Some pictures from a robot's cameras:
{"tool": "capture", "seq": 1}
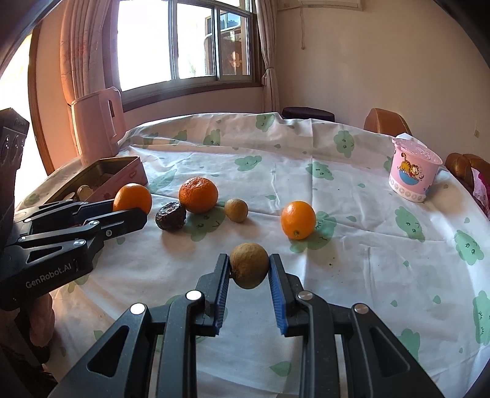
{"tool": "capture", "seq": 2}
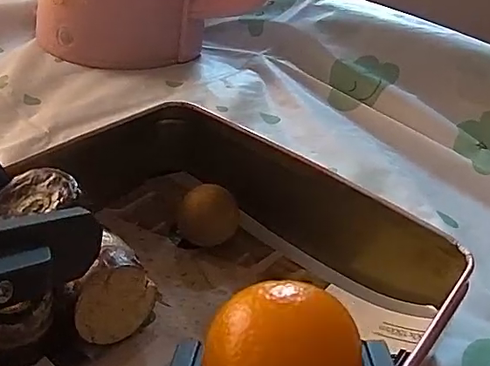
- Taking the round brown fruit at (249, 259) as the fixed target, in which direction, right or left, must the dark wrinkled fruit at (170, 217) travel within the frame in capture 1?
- Right.
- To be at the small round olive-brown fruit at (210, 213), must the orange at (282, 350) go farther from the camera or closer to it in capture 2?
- Farther.
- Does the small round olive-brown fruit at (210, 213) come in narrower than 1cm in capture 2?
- Nope.
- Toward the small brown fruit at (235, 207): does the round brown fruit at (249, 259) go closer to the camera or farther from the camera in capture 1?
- Farther.
